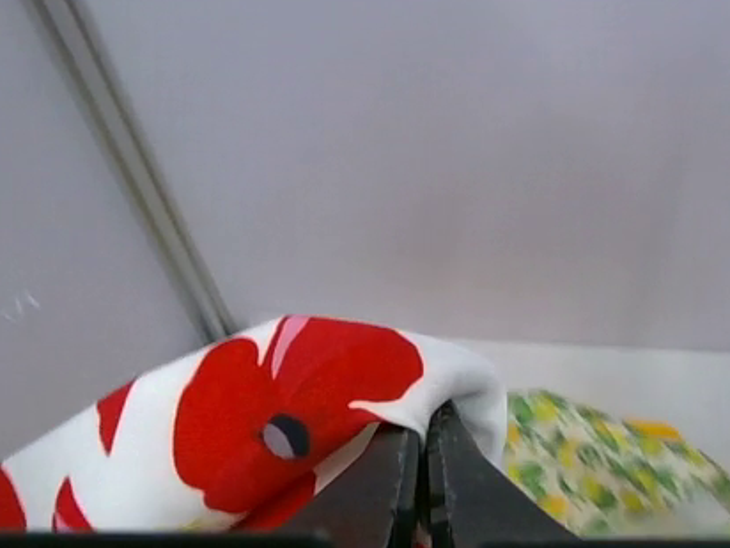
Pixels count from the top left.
Q1. What depth does the camera see the point at (117, 55) at? Round it.
A1. About 61 centimetres.

Q2. Of the point at (670, 59) and the point at (578, 160), which has the smaller depth?
A2. The point at (670, 59).

Q3. depth from camera for the point at (209, 121)
Round it.
A3. About 64 centimetres.

Q4. Which is the far one, the point at (45, 350) or the point at (636, 396)?
A4. The point at (636, 396).

Q5. is the point at (153, 117) further away than 28 centimetres from cam
Yes or no?
A5. Yes.

